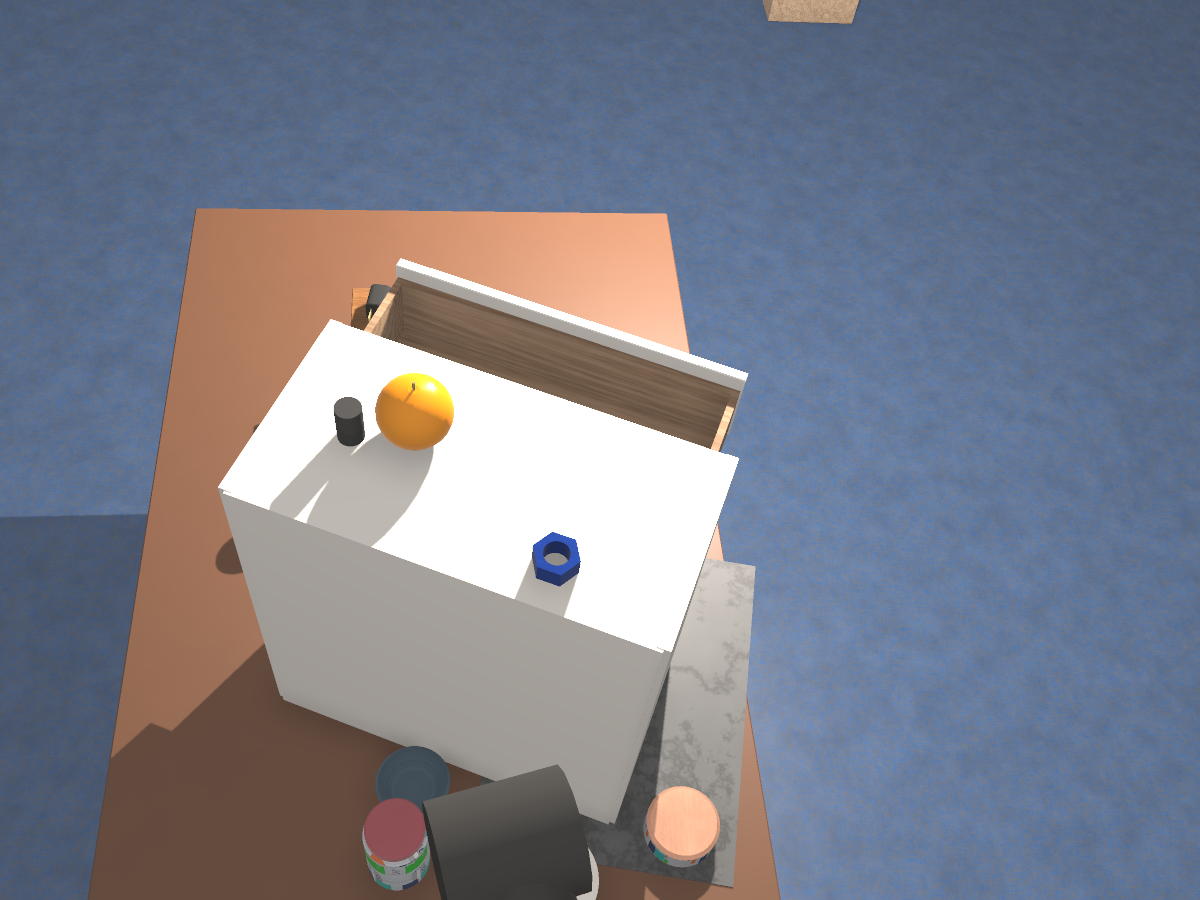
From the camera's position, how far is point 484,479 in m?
1.09

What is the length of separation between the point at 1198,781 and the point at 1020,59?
2.40 m

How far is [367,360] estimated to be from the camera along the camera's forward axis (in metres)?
1.16

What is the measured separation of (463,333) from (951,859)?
1.60 metres

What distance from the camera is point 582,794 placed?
133.3 cm

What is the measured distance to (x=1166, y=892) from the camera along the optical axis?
90.74 inches

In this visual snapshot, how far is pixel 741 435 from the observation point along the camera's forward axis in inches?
112.18

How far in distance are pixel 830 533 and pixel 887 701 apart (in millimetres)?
413

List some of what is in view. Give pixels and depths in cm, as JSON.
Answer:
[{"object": "bowl", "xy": [412, 776], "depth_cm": 138.7}, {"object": "jar", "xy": [396, 844], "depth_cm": 123.1}]

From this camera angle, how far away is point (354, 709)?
1.37 metres

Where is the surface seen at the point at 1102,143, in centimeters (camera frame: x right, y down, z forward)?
(153.7, -93.7, 363.2)

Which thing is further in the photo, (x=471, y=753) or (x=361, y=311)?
(x=361, y=311)

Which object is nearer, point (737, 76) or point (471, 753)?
point (471, 753)

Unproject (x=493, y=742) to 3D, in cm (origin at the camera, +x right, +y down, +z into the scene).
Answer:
(-11.7, 32.1, 130.3)

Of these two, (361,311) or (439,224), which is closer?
(361,311)

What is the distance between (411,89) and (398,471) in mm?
2632

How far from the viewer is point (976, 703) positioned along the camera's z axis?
8.200 feet

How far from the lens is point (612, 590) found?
104.1 cm
